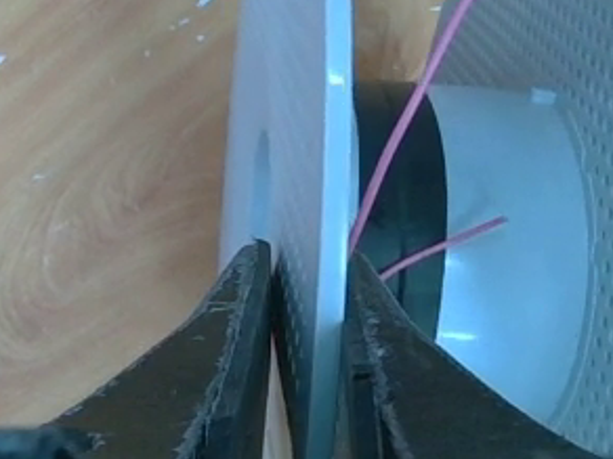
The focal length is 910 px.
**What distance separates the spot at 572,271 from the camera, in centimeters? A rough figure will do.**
18 centimeters

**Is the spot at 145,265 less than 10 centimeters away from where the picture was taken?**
No

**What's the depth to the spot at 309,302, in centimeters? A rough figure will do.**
12 centimeters

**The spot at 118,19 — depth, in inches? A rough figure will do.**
12 inches

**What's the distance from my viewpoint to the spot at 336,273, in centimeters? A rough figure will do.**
12 centimeters

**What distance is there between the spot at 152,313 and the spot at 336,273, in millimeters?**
200 millimeters

